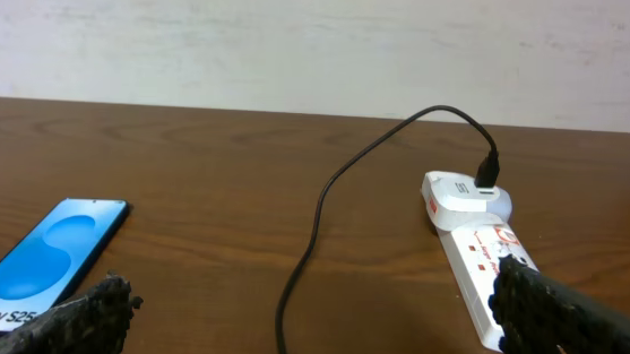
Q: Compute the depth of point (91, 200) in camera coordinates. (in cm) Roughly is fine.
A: Point (91, 200) sits about 37 centimetres away.
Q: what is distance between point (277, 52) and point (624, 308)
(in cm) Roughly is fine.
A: Estimated: 50 centimetres.
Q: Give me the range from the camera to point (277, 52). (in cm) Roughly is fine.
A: Depth: 56 centimetres.
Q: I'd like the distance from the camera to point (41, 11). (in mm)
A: About 543 millimetres.
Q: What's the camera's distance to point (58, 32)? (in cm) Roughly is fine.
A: 56 centimetres from the camera.
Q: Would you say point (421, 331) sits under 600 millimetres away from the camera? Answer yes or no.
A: yes
